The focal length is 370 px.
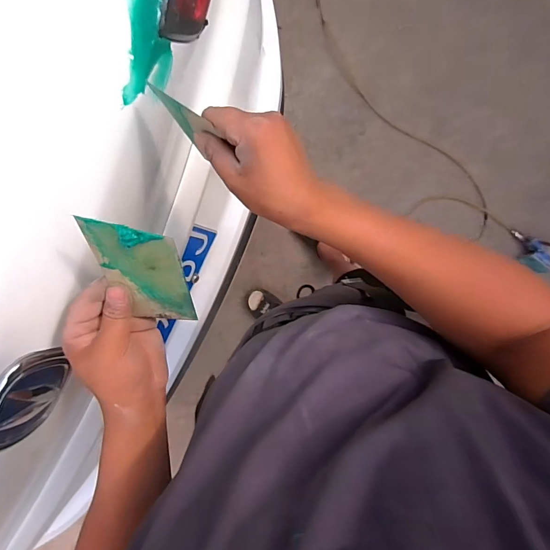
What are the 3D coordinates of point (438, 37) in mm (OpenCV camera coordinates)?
(586, -857, 1286)

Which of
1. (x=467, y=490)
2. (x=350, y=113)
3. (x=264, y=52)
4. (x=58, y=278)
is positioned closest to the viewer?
(x=467, y=490)

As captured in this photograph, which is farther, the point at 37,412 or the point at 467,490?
the point at 37,412

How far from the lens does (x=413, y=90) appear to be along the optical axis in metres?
1.375

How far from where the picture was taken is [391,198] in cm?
148.7

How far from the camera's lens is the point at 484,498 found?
8.35 inches

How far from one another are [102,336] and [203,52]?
39.0cm

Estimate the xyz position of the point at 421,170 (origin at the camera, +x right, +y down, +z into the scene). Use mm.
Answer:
(577, -420, 1461)

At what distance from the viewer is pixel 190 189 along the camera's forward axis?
1.789 feet

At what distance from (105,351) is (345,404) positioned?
0.209m

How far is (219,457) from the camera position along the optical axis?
0.289 metres

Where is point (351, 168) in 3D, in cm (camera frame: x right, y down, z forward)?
(29.4, -41.5, 140.5)

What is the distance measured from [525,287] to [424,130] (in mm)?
1287

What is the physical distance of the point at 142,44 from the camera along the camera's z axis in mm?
330

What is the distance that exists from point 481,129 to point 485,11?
44.8 centimetres

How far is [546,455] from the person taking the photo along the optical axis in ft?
0.759

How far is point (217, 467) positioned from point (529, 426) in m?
0.214

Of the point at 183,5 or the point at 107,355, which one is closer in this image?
the point at 107,355

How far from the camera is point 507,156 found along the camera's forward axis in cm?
142.5

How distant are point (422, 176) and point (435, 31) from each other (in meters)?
0.514

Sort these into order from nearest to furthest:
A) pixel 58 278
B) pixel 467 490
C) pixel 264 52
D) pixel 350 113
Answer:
1. pixel 467 490
2. pixel 58 278
3. pixel 264 52
4. pixel 350 113

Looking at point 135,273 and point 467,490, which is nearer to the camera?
point 467,490

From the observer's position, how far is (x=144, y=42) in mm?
330
